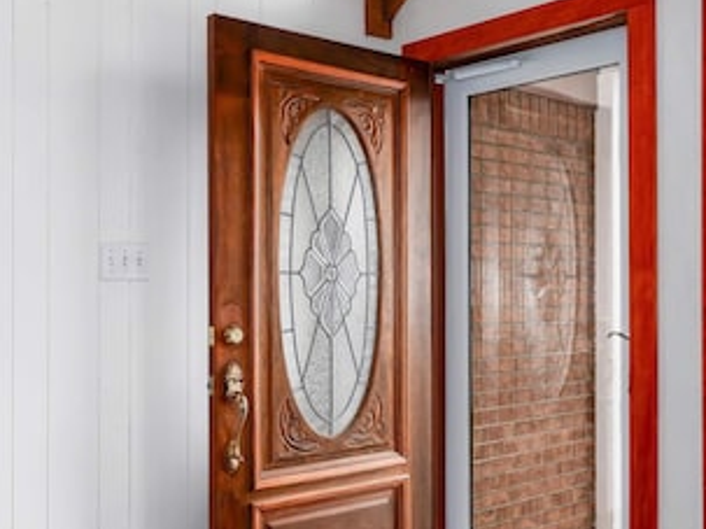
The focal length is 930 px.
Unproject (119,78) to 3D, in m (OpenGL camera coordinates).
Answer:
(-0.72, 0.58, -2.96)

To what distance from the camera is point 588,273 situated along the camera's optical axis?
319 cm

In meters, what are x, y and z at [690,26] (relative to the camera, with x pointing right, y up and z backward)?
(0.98, 0.69, -2.66)

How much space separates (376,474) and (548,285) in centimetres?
91

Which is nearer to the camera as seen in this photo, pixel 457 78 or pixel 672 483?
pixel 672 483

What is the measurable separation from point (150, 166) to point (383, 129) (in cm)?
85

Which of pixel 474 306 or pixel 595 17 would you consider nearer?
pixel 595 17

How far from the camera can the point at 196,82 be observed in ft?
10.3

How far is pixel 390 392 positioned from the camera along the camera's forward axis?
3310 mm

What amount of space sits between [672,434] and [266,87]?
166cm

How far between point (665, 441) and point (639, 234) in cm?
62

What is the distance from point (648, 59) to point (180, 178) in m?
1.52

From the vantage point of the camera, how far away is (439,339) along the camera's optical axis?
353 centimetres

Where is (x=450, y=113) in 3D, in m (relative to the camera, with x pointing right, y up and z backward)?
(0.38, 0.58, -3.57)

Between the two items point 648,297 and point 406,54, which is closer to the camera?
point 648,297

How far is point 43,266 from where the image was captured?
278 centimetres

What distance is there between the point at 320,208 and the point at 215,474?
964 millimetres

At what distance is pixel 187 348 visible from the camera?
121 inches

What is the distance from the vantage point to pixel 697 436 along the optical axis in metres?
2.59

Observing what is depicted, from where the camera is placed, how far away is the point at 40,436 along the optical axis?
2.76m

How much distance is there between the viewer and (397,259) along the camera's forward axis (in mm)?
3353
